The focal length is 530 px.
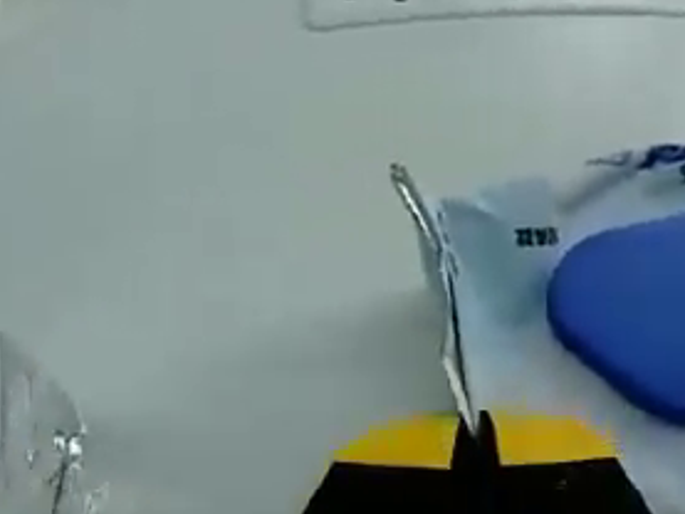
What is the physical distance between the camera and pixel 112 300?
7.41 inches

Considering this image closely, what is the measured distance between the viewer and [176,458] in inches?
5.97

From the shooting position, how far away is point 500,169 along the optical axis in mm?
215

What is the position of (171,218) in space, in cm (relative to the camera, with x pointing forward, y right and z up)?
(21.0, -7.2, 1.4)

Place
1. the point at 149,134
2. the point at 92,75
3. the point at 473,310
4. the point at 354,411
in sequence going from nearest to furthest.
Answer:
1. the point at 473,310
2. the point at 354,411
3. the point at 149,134
4. the point at 92,75

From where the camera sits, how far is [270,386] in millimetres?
165

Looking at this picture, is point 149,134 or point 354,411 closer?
point 354,411

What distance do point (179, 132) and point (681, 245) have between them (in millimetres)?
220

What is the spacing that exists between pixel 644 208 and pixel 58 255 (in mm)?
229

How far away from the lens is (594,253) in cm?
14.1

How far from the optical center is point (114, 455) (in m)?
0.152

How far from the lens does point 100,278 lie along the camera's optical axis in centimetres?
19.5

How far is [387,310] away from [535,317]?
0.057 metres

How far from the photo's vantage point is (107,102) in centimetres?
26.2

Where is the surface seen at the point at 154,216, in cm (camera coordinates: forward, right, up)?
(21.2, -8.0, 1.5)

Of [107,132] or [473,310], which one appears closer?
[473,310]

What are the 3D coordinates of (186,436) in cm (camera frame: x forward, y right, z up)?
(15.6, -5.2, -5.7)

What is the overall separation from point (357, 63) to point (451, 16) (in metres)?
0.080

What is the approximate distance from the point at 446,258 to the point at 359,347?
50 mm

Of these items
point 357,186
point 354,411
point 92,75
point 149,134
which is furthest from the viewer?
point 92,75

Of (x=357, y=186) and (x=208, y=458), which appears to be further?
(x=357, y=186)

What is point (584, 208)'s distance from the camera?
0.151 meters

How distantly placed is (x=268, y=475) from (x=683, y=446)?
11.7cm
